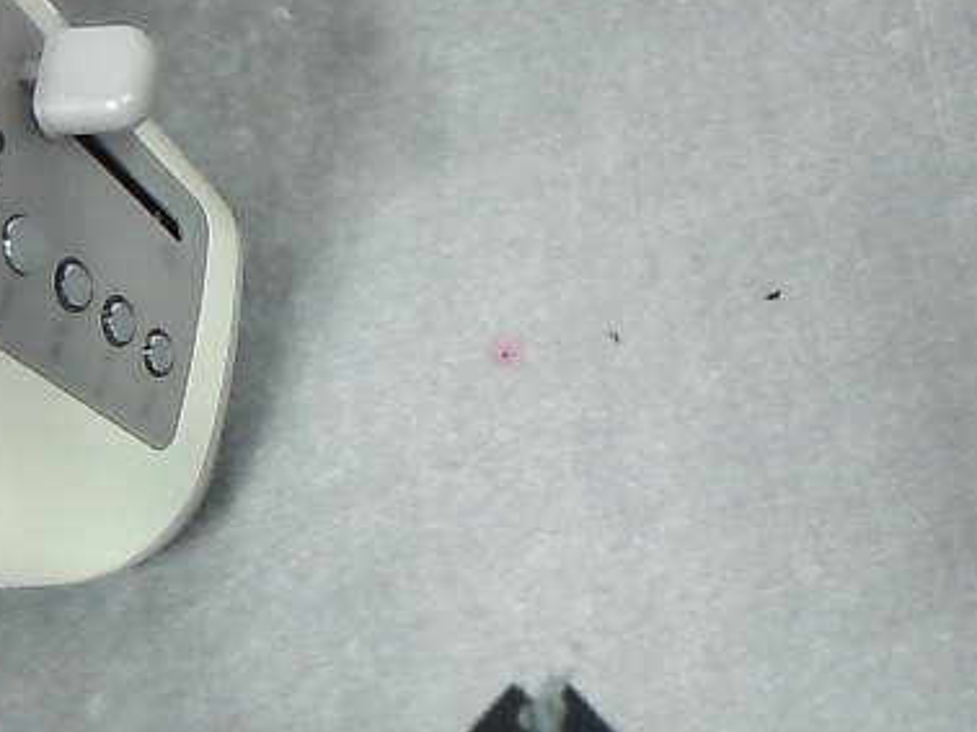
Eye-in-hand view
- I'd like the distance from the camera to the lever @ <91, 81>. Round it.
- Around 28 centimeters
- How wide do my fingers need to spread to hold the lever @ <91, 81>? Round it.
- Around 3 centimeters
